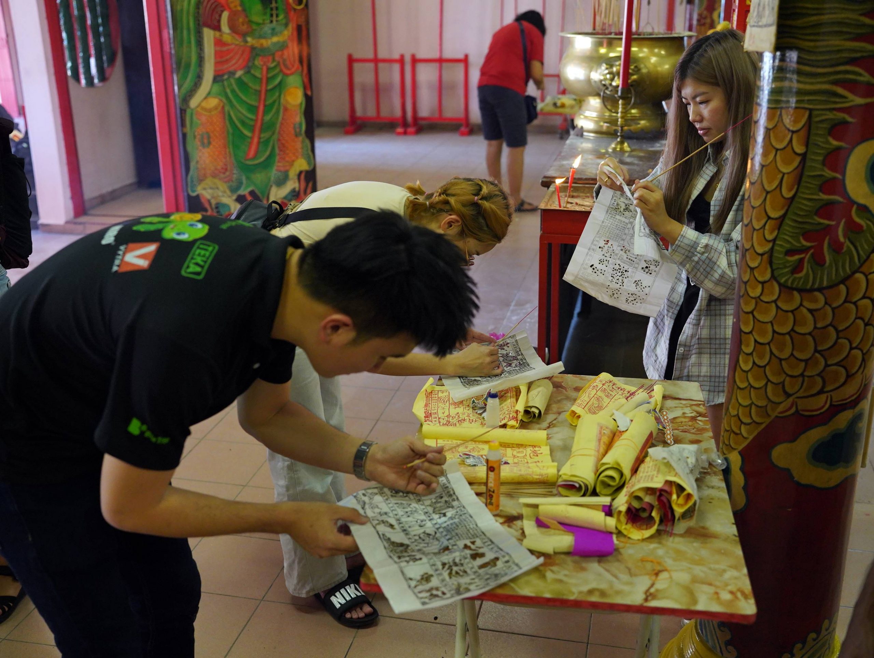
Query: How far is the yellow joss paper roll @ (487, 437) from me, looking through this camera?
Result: I'd say 283.7 centimeters.
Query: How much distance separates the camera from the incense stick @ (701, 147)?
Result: 325.6 centimeters.
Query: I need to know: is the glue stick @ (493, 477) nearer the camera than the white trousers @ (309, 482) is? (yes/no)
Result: yes
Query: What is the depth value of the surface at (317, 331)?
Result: Estimated at 228.1 centimeters.
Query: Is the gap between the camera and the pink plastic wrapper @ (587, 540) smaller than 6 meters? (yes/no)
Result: yes
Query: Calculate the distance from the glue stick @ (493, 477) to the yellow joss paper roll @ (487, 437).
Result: That's roughly 27.0 centimeters.
